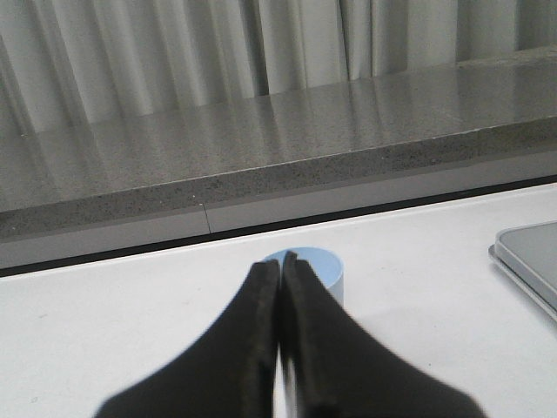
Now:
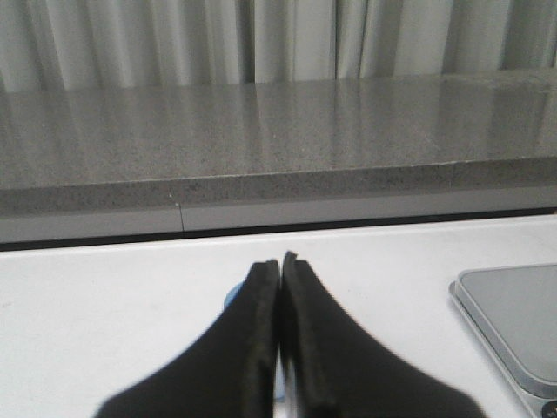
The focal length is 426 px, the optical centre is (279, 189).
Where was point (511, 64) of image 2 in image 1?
[527, 46]
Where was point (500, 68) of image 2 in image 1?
[516, 49]
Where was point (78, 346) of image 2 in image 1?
[114, 344]
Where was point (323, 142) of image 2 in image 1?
[340, 131]
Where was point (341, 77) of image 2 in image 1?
[354, 78]
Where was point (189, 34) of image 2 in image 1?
[201, 56]
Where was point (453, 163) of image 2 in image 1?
[477, 130]
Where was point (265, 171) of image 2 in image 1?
[285, 161]
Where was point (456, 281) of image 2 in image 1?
[495, 243]
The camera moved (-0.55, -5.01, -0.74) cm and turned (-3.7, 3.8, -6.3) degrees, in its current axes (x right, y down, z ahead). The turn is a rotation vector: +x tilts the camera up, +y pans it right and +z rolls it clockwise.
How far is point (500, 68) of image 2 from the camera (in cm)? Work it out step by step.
Match in image 1: (516, 49)
Lens distortion: small
Corrected for the turn = (516, 49) rotated by (3.7, -3.8, 6.3) degrees = (500, 49)
Shift in y = 49 - 68 = -19 px
Pixels from centre = 49 - 189 = -140 px
Depth = (focal length × move down - pixels from centre × move ahead) / shift = (426 × (-5.01) - (-140) × (-0.74)) / (-19) = (-2134.26 - 103.6) / (-19) = -2237.86 / (-19) = 117.8 cm
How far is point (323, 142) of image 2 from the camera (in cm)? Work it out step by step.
Match in image 1: (340, 131)
Lens distortion: small
Corrected for the turn = (340, 131) rotated by (3.7, -3.8, 6.3) degrees = (319, 109)
Shift in y = 109 - 142 = -33 px
Pixels from centre = 109 - 189 = -80 px
Depth = (focal length × move down - pixels from centre × move ahead) / shift = (426 × (-5.01) - (-80) × (-0.74)) / (-33) = (-2134.26 - 59.2) / (-33) = -2193.46 / (-33) = 66.5 cm
